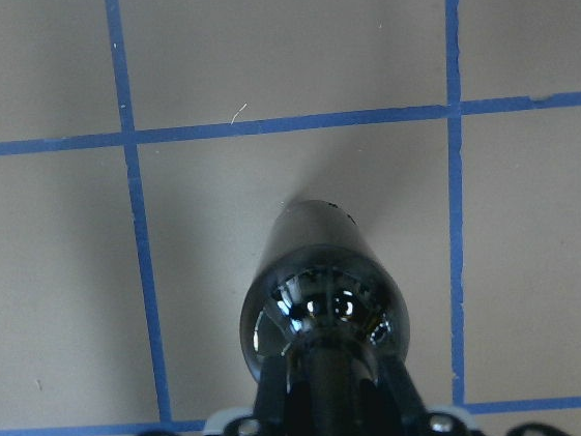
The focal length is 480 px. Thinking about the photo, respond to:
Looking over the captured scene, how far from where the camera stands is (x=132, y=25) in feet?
1.13

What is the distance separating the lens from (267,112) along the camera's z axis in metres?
0.35

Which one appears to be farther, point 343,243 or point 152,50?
point 152,50

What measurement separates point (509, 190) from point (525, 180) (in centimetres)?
1.4

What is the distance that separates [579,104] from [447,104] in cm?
9.5

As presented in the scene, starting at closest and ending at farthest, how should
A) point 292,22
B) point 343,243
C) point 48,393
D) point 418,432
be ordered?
point 418,432 < point 343,243 < point 292,22 < point 48,393

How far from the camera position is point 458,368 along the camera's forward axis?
0.38 metres

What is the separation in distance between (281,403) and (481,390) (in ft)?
1.04

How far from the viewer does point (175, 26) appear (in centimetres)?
34.3

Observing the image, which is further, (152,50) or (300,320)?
(152,50)

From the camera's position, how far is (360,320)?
181 millimetres

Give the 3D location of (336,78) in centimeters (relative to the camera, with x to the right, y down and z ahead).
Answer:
(3.3, -10.1, 34.4)

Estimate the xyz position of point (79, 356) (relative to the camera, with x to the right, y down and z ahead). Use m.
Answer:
(-0.174, 0.114, 0.399)

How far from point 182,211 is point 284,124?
0.337 feet

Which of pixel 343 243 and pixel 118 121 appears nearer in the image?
pixel 343 243

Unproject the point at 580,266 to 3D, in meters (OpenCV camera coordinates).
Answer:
(0.222, 0.037, 0.363)

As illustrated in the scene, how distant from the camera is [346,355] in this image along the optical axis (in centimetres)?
15.4

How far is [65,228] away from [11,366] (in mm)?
131

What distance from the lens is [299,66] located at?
1.128 feet

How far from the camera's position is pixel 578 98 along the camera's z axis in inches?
13.31

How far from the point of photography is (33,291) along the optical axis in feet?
1.28

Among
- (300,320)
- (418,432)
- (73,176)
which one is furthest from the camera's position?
(73,176)

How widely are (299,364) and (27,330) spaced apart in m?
0.33
